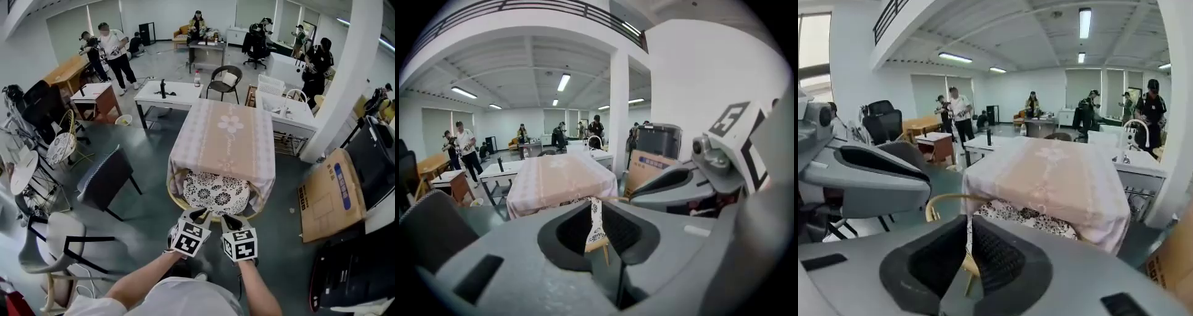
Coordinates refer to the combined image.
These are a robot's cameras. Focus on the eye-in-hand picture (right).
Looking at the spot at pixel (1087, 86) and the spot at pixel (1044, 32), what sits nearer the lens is the spot at pixel (1044, 32).
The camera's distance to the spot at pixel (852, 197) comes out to 5cm.
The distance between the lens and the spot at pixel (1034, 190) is 47cm.
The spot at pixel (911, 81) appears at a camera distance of 333cm.
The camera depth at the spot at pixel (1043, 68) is 492cm.
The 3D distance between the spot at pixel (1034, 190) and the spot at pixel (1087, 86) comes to 606cm.
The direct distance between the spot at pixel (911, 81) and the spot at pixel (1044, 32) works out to 387cm.
